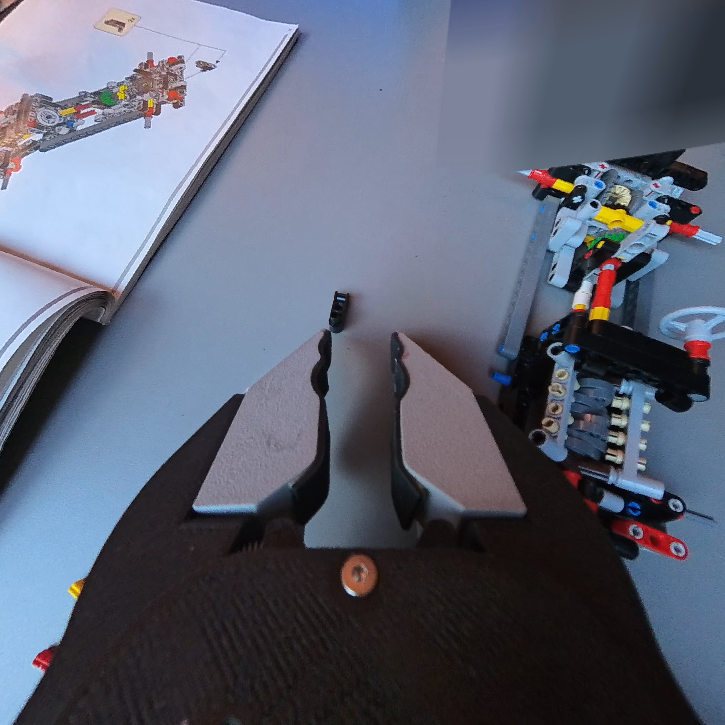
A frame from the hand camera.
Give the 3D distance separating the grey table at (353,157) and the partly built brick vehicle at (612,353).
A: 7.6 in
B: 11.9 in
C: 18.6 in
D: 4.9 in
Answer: A: 7.6 in
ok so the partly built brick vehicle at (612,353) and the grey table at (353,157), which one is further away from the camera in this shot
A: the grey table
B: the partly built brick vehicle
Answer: A: the grey table
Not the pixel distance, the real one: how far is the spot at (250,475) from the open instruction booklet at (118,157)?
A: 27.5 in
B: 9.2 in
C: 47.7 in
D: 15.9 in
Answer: B: 9.2 in
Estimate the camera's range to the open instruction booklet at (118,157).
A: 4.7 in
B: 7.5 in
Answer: B: 7.5 in
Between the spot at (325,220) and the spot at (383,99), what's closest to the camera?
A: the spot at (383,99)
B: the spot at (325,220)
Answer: B: the spot at (325,220)
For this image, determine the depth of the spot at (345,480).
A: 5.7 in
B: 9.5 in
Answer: A: 5.7 in
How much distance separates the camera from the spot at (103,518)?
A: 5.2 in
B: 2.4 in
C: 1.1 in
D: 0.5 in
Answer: A: 5.2 in
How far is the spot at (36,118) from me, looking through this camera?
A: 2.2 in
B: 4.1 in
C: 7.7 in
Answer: C: 7.7 in
